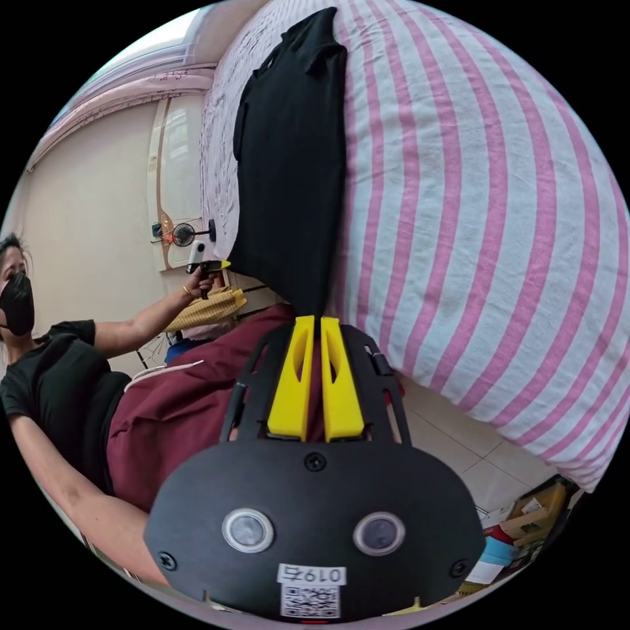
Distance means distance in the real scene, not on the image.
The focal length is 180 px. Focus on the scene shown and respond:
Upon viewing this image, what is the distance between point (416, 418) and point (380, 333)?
4.012 ft

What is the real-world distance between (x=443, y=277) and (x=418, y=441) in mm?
1472

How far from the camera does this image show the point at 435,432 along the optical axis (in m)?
0.96

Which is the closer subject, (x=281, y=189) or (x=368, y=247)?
(x=368, y=247)

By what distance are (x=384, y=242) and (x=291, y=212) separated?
0.23 metres

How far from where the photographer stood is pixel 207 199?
1464 mm

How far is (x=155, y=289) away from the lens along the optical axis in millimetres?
1827

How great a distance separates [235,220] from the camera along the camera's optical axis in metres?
0.82

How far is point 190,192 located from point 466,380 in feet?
9.07

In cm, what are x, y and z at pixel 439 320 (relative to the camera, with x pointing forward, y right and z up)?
(17.6, 13.3, -0.1)

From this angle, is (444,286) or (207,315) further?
(207,315)

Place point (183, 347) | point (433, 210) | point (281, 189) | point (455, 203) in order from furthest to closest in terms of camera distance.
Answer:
point (183, 347) → point (281, 189) → point (433, 210) → point (455, 203)

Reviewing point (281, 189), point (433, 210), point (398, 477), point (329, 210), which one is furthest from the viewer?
point (281, 189)

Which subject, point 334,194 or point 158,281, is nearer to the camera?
point 334,194

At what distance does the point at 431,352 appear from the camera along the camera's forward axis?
19.0 centimetres

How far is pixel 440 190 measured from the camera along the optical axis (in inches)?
5.32

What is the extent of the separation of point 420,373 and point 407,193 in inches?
8.76

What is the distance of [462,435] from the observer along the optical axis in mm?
802

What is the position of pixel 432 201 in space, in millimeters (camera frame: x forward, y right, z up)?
(147, 120, 123)

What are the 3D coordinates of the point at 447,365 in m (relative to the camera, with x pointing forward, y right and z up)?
(0.174, 0.146, -0.052)

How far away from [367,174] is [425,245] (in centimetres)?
12.5

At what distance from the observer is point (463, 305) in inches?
5.87

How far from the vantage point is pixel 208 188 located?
1.35 m
